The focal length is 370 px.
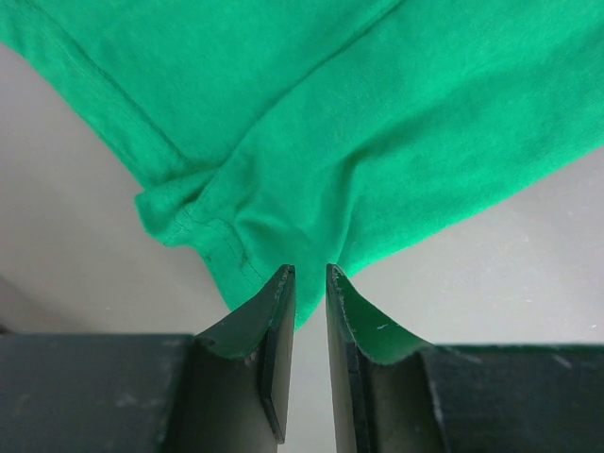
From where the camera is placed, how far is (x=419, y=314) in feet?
0.619

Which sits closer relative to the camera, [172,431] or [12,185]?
[172,431]

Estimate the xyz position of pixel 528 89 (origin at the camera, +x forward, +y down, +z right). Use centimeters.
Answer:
(13.1, -5.0, 8.0)

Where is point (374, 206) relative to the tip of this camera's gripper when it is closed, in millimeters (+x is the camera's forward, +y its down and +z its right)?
(7, -28, 28)

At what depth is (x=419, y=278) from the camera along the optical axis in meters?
0.179

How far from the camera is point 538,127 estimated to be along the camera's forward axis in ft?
0.441

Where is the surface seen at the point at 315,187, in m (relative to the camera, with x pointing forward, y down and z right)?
(0.147, -0.016, 0.004)

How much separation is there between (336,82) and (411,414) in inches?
4.61

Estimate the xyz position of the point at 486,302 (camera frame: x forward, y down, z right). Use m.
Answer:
(0.181, 0.037, 0.089)

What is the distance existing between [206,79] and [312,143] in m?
0.051

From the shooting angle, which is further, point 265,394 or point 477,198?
point 477,198

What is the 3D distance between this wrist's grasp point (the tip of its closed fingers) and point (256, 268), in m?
0.028

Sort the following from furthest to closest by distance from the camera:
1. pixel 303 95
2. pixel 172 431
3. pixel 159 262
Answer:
pixel 159 262, pixel 303 95, pixel 172 431

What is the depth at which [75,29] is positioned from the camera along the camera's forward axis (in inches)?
5.56

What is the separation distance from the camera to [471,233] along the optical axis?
165 millimetres

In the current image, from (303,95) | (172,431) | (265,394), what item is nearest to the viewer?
(172,431)

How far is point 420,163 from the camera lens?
14.7 cm

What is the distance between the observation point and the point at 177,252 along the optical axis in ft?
0.611

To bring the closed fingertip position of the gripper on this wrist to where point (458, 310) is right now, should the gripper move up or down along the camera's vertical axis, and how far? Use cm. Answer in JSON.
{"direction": "down", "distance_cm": 2.3}

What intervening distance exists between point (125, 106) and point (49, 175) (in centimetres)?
5.8

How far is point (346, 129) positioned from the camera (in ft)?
0.431

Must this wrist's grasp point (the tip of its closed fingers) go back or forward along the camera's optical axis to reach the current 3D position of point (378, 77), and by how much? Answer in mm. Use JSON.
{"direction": "back", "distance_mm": 23}

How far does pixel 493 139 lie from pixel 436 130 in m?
0.021

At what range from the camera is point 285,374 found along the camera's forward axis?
100 millimetres

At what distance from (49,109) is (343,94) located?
12.9cm

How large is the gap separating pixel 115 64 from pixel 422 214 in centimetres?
13.9

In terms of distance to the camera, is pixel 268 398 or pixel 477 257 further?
pixel 477 257
